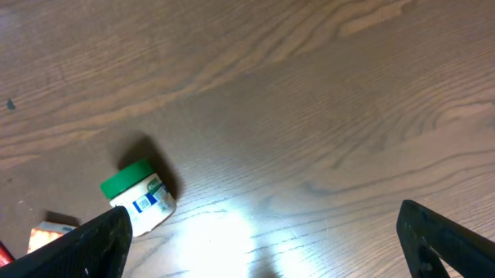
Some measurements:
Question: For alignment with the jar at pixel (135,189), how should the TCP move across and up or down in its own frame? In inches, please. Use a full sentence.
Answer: To center the jar at pixel (135,189) on the tool axis, the gripper moves 6.0 in to the left and 5.1 in down.

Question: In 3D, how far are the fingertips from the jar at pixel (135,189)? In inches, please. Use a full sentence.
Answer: The gap between the jaw tips and the jar at pixel (135,189) is about 10.9 in.

